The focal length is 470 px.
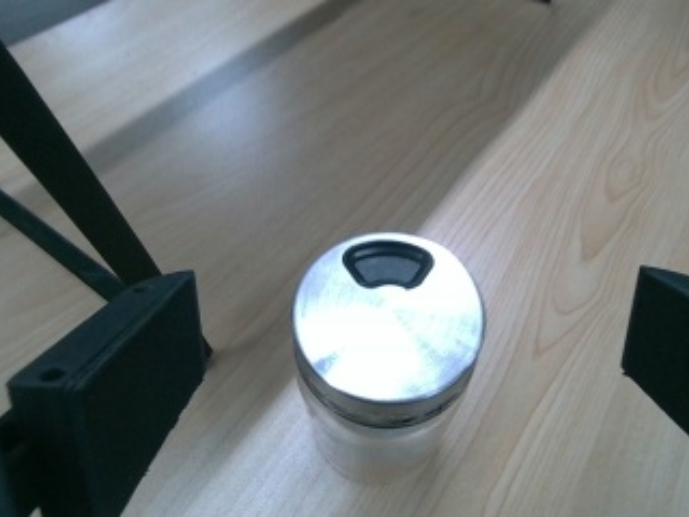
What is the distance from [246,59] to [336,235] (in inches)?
8.44

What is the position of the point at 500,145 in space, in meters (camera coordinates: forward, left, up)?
(0.334, -0.114, 0.082)

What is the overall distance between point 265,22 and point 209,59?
0.076 meters

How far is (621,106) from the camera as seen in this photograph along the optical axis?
36.1 centimetres

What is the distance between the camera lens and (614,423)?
0.214 m

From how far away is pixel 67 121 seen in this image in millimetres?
355

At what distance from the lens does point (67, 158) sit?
12.5cm

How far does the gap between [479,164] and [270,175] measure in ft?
0.474

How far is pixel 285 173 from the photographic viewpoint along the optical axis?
0.319m

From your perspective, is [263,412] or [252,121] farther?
[252,121]

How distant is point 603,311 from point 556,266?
1.41 inches

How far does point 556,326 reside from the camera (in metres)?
0.246

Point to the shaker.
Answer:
(388, 345)

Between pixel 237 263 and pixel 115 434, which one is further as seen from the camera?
pixel 237 263

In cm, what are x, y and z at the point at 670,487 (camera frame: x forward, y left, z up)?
(19.7, -14.3, -10.0)

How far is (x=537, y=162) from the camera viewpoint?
32.3 cm

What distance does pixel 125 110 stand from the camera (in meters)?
0.362

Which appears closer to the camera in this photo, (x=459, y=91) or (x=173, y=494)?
(x=173, y=494)
